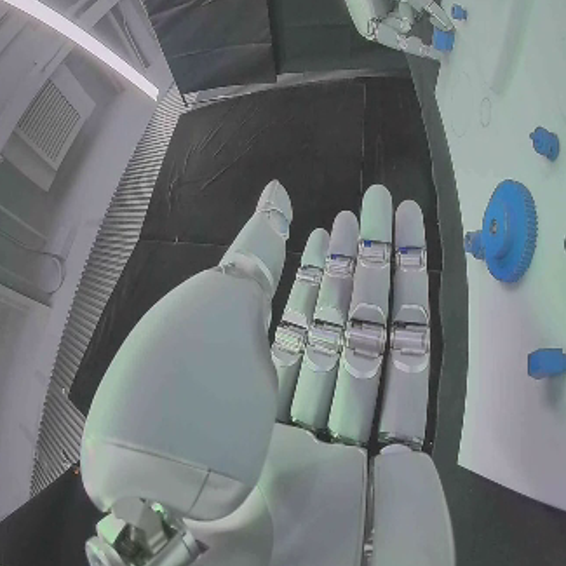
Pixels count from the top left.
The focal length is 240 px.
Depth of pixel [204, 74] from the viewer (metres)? 1.15
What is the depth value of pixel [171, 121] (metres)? 1.41
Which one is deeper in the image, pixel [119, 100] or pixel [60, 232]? pixel [119, 100]
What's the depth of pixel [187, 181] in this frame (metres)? 1.10
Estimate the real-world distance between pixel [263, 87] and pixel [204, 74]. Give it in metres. 0.36
